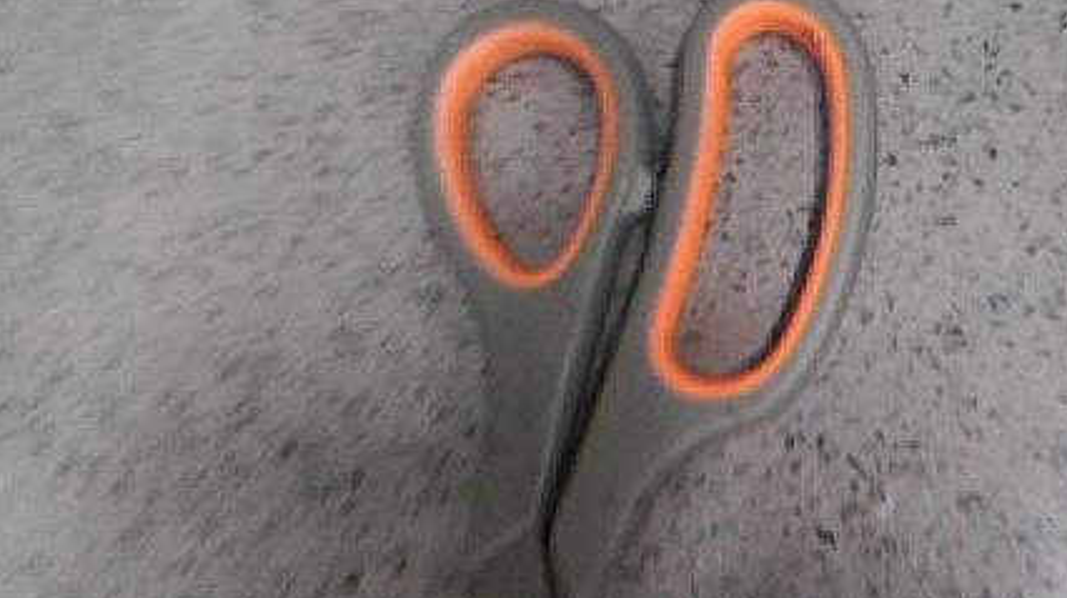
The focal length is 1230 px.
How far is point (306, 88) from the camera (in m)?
0.219
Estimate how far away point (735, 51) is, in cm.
20.9
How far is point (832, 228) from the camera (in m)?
0.196
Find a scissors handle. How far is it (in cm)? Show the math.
Location: (654, 409)
Endpoints: (634, 292), (825, 345)
Apparent span = √((825 − 634)² + (345 − 292)²) = 198 px
Actual span ≈ 3.1 cm
Distance = focal length × actual span / apparent span = 1230 × 3.1 / 198 = 19.3 cm
